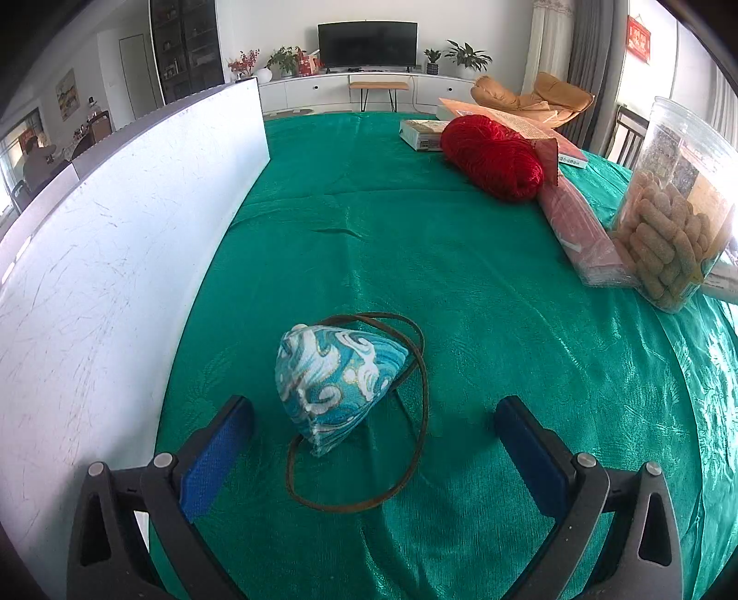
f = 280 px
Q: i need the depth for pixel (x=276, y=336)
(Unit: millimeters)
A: 135
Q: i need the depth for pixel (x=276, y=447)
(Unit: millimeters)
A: 102
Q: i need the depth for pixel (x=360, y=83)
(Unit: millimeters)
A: 1797
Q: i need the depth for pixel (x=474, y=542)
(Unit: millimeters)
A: 78
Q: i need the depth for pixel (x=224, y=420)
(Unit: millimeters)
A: 86
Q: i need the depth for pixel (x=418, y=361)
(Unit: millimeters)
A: 128
